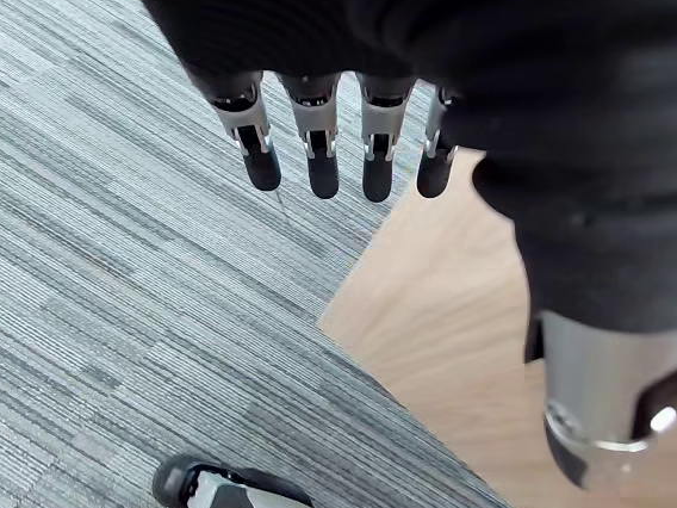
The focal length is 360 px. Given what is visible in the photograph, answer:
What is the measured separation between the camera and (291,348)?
54.8cm

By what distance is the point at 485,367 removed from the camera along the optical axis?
1.086 feet

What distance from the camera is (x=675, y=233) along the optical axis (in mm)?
39

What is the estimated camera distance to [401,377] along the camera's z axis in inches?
17.62

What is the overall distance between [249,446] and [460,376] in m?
0.287

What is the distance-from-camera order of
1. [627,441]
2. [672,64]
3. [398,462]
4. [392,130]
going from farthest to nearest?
[398,462] → [392,130] → [627,441] → [672,64]

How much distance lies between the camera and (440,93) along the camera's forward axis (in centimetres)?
9.0

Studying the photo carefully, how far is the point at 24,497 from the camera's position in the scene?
39.3cm

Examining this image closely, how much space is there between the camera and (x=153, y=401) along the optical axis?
0.468 m

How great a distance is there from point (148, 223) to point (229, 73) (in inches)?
22.69

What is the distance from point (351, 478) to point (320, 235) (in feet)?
1.259

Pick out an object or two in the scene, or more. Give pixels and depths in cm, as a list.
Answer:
- carpet (113, 261): 54.2 cm
- wooden panel (447, 344): 34.5 cm

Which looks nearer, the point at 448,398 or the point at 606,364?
the point at 606,364

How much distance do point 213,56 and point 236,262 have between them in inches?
21.28

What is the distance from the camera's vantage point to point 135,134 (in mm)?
664

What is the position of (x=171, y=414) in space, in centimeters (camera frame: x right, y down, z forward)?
(-20.7, 20.0, 46.7)

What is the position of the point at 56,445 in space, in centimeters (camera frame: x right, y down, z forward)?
(-31.2, 21.3, 42.3)

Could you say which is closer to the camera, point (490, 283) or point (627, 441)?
point (627, 441)
